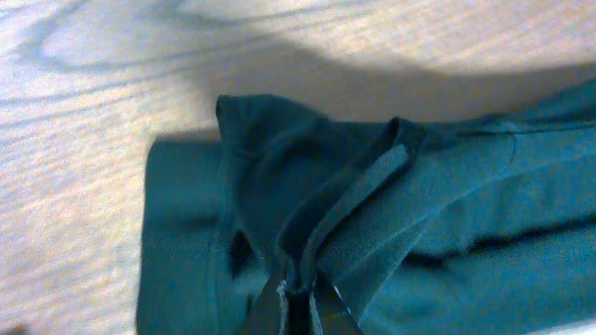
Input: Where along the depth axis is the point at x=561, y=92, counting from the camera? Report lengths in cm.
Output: approx. 29.7 centimetres
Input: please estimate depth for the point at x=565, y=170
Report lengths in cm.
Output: approx. 28.7 centimetres
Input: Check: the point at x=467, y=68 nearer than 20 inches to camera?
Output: yes
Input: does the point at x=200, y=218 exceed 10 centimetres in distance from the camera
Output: yes
